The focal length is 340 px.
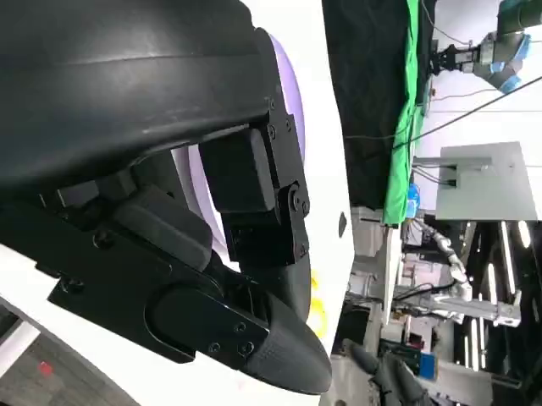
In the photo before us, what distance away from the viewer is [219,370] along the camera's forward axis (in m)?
0.335

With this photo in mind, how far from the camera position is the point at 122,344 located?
0.226 metres

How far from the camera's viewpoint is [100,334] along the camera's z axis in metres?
0.211

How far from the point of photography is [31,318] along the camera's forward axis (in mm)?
176

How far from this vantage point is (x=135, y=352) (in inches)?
9.28

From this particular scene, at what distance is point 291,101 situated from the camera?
37.5cm

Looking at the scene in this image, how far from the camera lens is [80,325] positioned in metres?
0.199
